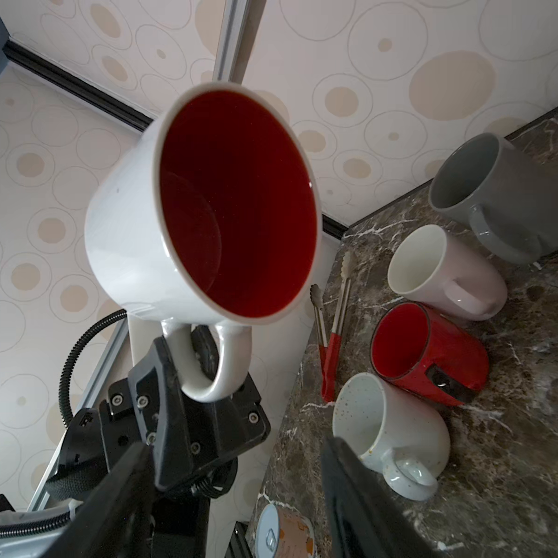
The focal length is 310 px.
If the photo were rotated 90 degrees clockwise, which would be further right: the grey mug near (497, 192) or the pale mug near (395, 433)? -> the grey mug
If x-coordinates increased from the right edge toward the left edge, would the pale mug near (395, 433) have a higher x-coordinate than the grey mug near (497, 192)? -> yes
Using the usual image convention with the origin at the top-left corner, which has a smaller row index: the grey mug near (497, 192) or the pale mug near (395, 433)? -> the grey mug
Should a rope on the pale mug near (395, 433) be pulled leftwards to centre it in the frame? -> yes
If only the right half of the picture were blacked out, would the grey mug near (497, 192) be mostly blacked out too? -> yes
